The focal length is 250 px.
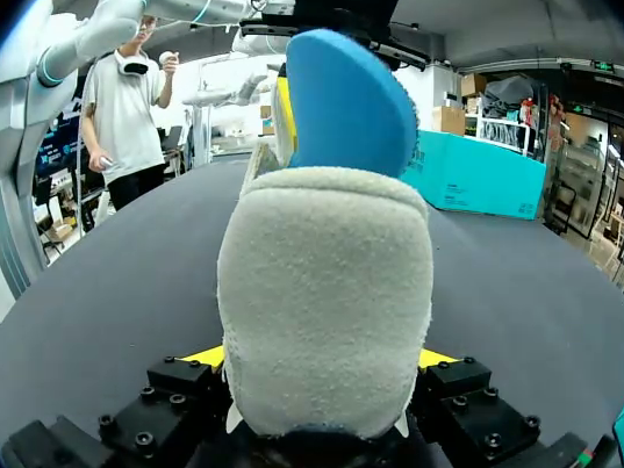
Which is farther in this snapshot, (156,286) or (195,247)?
(195,247)

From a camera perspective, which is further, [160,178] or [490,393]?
[160,178]

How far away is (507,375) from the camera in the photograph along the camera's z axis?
104mm

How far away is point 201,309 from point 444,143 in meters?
0.427

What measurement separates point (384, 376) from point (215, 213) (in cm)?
36.1

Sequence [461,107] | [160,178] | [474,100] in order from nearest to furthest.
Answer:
1. [160,178]
2. [474,100]
3. [461,107]

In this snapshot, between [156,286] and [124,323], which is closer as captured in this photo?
[124,323]

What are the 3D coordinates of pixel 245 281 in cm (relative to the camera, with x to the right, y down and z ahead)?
(-1.7, 1.2, 6.1)

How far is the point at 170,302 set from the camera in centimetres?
17.7

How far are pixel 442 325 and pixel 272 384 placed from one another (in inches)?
5.90

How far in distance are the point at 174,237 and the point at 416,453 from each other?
0.335 metres

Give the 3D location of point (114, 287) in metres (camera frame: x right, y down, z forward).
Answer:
(-0.209, 0.049, 0.190)

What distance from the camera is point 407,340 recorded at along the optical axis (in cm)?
5.9

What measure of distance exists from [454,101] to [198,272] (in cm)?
550.5

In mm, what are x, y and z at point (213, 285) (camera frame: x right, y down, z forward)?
(-88, 44, 202)

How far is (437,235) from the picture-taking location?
303 millimetres

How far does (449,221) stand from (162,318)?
0.402 meters

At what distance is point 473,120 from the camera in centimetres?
330.2

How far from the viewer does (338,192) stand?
0.060 metres

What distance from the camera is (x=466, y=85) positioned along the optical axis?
3354 millimetres

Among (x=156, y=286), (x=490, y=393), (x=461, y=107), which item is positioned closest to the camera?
(x=490, y=393)

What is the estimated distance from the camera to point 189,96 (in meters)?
1.529

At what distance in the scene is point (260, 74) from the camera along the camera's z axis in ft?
4.073
